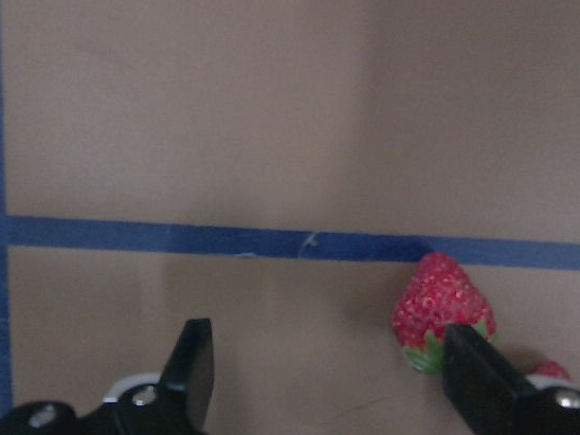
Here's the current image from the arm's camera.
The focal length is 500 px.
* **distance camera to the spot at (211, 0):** 14.1 cm.
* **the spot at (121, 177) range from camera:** 15.1 cm.
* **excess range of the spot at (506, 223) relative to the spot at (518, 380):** 5.4 cm.
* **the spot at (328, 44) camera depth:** 14.7 cm.
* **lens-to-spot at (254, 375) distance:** 17.3 cm.
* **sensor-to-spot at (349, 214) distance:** 16.1 cm.
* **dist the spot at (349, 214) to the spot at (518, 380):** 7.0 cm.
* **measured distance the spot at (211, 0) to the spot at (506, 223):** 11.8 cm.
